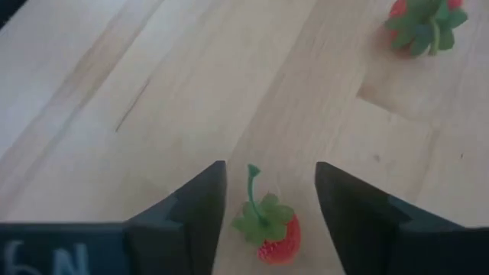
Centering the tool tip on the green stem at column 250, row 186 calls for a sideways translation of 0.7 centimeters to the left.
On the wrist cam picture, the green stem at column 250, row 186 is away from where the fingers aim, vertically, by 1.2 centimeters down.
